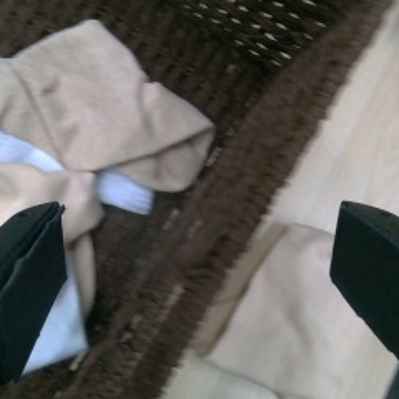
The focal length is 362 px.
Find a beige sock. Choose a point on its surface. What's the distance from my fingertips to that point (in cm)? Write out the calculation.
Where the fingertips would meet: pixel (193, 223), depth ≈ 11.4 cm
Beige sock: pixel (85, 107), depth ≈ 20.7 cm
Forward = object depth − fingertip depth = 20.7 − 11.4 = 9.3 cm
Right of the fingertips ≈ -5.4 cm
Down from the fingertips ≈ -6.1 cm
Distance = √(forward² + right² + down²) = √(9.3² + (-5.4)² + (-6.1)²) = 12.4 cm
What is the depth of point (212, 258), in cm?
12.7
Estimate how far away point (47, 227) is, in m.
0.086
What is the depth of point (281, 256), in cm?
23.9
